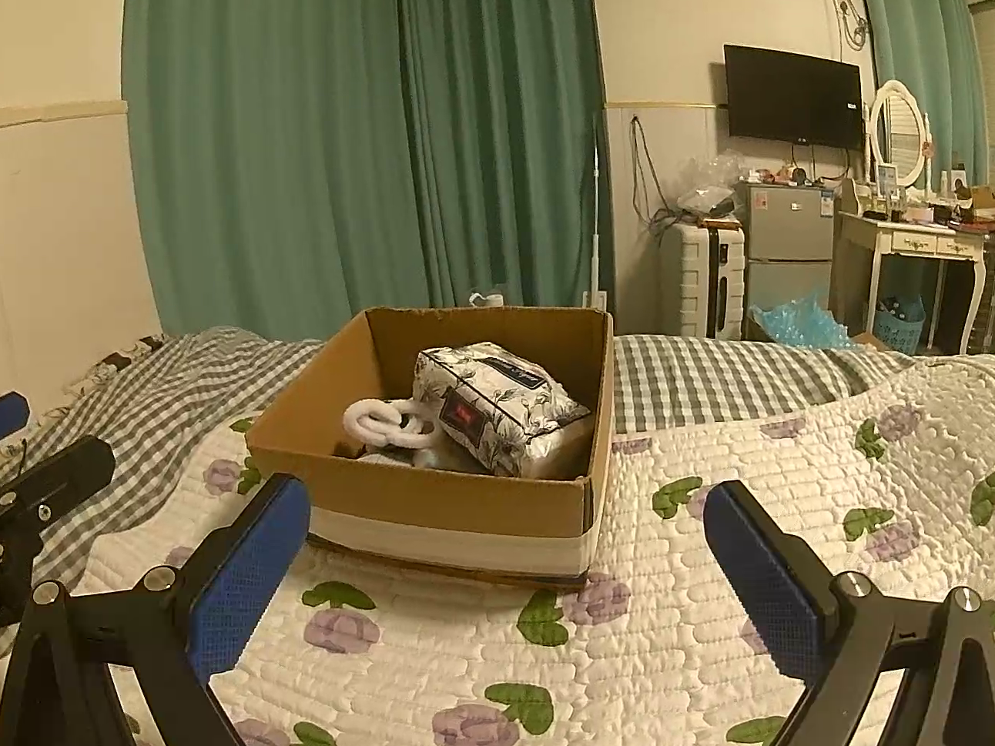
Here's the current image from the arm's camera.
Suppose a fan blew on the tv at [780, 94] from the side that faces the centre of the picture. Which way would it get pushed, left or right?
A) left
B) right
B) right
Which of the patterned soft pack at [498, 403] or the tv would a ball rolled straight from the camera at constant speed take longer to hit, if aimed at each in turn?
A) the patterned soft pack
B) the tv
B) the tv
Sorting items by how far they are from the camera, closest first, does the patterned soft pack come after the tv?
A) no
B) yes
A) no
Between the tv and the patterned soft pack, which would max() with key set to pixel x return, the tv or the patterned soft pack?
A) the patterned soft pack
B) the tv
B) the tv
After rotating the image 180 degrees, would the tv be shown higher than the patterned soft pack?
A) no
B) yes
A) no
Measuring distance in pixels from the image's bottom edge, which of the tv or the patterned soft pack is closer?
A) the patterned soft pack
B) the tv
A) the patterned soft pack
